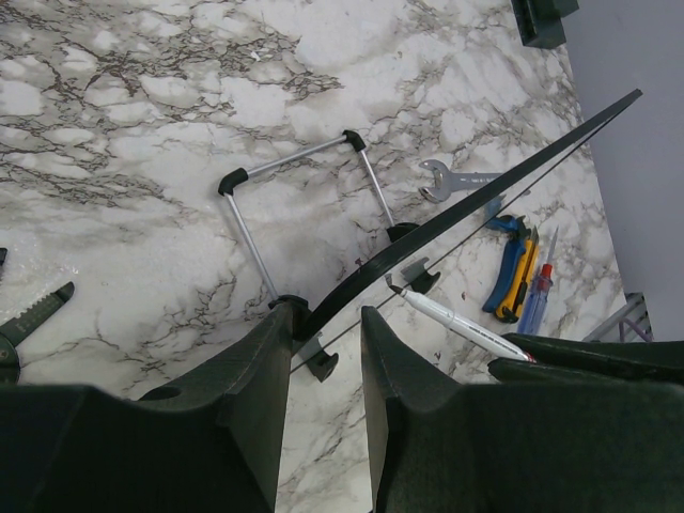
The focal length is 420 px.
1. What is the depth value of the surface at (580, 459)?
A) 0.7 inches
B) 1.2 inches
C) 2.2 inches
B
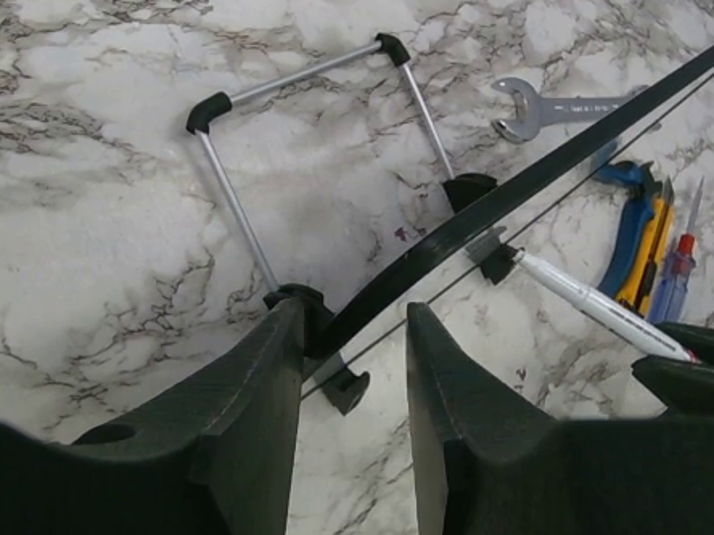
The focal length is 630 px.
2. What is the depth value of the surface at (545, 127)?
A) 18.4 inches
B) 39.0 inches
A
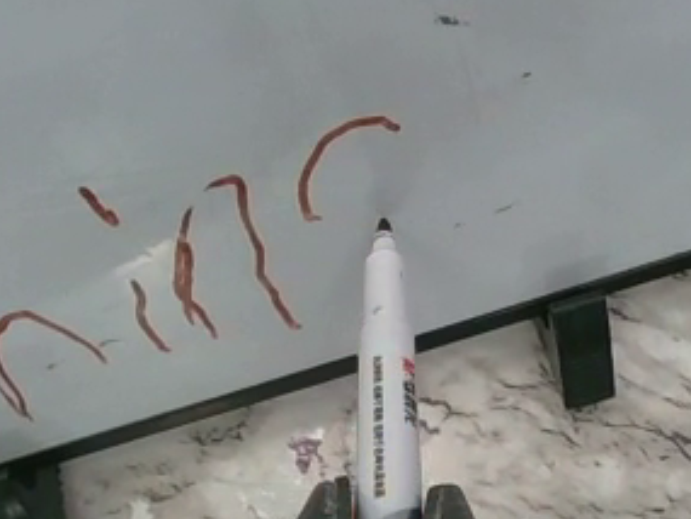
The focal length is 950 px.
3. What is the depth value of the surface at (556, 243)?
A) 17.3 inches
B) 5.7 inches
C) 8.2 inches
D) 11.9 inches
C
